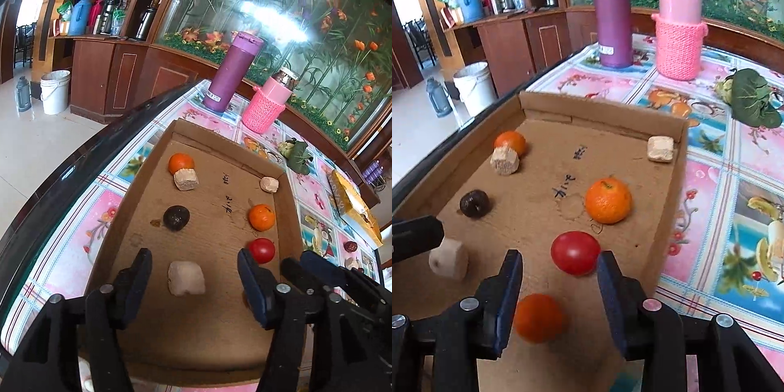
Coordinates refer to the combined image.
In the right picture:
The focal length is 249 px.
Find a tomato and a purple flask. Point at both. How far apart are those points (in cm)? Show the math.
Tomato: pixel (574, 253), depth: about 15.3 cm
Purple flask: pixel (610, 10), depth: about 31.8 cm
Offset in the image plane: about 34.1 cm
Depth offset = 31.8 - 15.3 = 16.5 cm
Total distance = sqrt(offset in the image plane^2 + depth offset^2) = sqrt(34.1^2 + 16.5^2) = 37.9 cm
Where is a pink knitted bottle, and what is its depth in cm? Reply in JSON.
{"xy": [680, 34], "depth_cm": 28.0}
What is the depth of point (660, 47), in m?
0.321
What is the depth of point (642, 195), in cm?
20.5
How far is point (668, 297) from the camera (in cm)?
14.9
